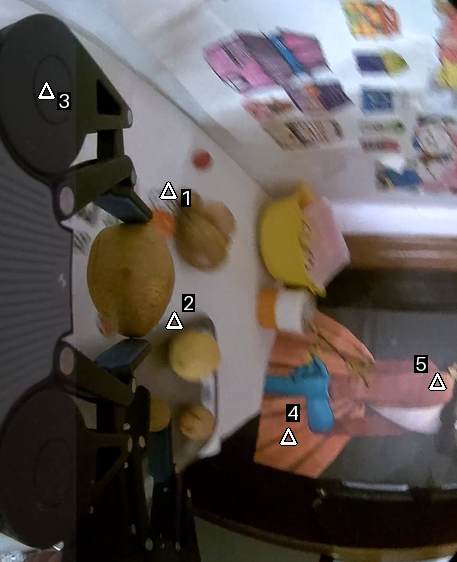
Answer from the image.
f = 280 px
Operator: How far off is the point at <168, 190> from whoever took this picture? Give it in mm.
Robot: 289 mm
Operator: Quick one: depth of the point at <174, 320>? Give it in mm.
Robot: 311 mm
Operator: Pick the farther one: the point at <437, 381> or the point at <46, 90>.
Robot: The point at <437, 381>
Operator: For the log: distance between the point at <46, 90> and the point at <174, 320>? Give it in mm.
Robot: 287 mm
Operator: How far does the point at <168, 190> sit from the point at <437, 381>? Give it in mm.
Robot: 861 mm
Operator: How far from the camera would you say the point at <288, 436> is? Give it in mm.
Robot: 797 mm
